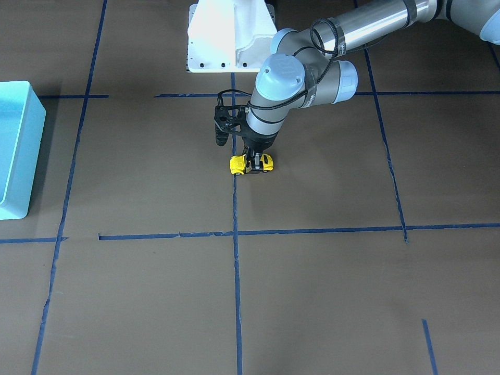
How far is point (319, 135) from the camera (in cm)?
95.8
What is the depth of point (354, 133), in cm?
96.2
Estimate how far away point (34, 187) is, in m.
0.856
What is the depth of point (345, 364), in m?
0.731
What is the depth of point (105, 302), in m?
0.760
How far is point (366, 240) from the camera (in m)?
0.842
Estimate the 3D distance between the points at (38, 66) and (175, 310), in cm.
79.0
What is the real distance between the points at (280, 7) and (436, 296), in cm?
93.9
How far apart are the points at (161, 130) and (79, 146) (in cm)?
20.6
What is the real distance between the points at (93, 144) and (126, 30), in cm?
39.3
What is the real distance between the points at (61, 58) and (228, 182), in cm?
61.6
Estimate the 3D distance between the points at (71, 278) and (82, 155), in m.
0.301
